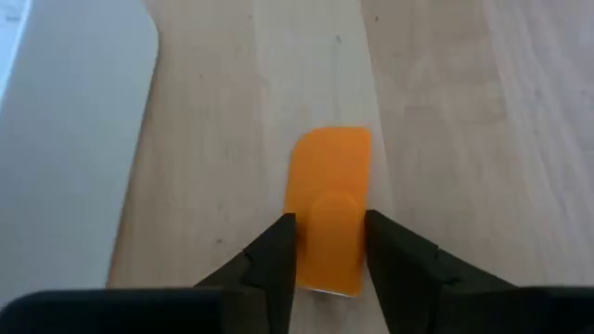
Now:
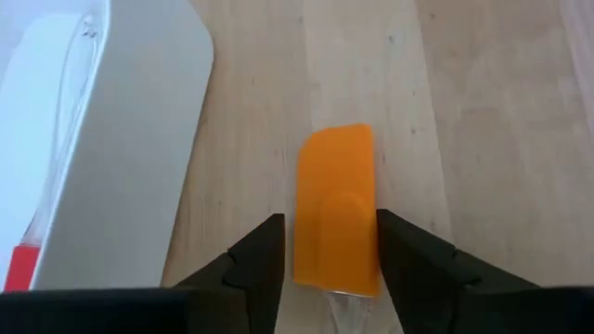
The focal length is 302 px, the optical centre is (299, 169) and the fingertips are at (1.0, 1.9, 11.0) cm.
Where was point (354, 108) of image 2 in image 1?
[304, 107]
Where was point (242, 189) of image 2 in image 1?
[193, 190]
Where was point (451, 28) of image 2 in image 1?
[393, 31]
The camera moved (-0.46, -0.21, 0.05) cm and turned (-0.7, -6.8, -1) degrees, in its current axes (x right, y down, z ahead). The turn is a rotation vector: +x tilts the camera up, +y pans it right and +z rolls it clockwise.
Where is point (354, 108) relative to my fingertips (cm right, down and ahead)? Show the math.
In image 1: (304, 107)
Lens distortion: small
Corrected for the turn = (304, 107) rotated by (0.7, 6.8, 1) degrees = (341, 103)
Shift in x = 341 − 354 = -13 px
Pixels from centre = 341 − 299 = 42 px
Depth = (focal length × move right − pixels from centre × move ahead) / shift = (302 × (-0.46) − 42 × 0.05) / (-13) = (-138.92 − 2.1) / (-13) = -141.02 / (-13) = 10.8 cm
Right of the camera = (x − centre x) × depth / focal length = (354 − 299) × 10.8 / 302 = 2.0 cm
Down from the camera = (y − centre y) × depth / focal length = (108 − 169) × 10.8 / 302 = -2.2 cm
From the fingertips = (right, down, depth) − fingertips = (2.0, -2.2, 10.8) − (1.0, 1.9, 11.0) = (1.0, -4.1, -0.2) cm
Is that point where the fingertips would close? no
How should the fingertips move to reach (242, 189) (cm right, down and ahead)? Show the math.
In image 1: (193, 190)
Lens distortion: small, but the shift is too small to rely on once the turn is undone
Depth by eye ≈ 11.4 cm
Right of the camera = (x − centre x) × depth / focal length = (242 − 299) × 11.4 / 302 = -2.2 cm
Down from the camera = (y − centre y) × depth / focal length = (189 − 169) × 11.4 / 302 = 0.8 cm
From the fingertips = (right, down, depth) − fingertips = (-2.2, 0.8, 11.4) − (1.0, 1.9, 11.0) = (-3.2, -1.1, 0.4) cm
Is that point where the fingertips would close? maybe
